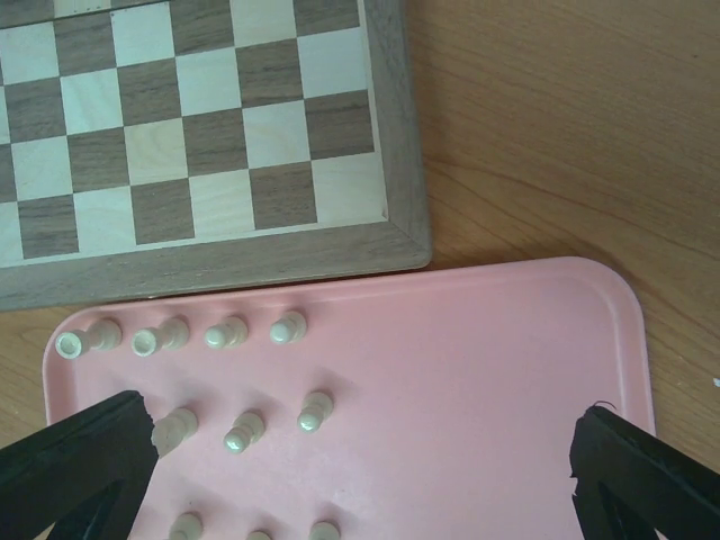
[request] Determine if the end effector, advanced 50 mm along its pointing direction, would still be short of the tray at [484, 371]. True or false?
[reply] true
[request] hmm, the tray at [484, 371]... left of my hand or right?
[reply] right
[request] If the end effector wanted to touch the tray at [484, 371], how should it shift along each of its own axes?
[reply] right 60 mm, down 73 mm, forward 109 mm
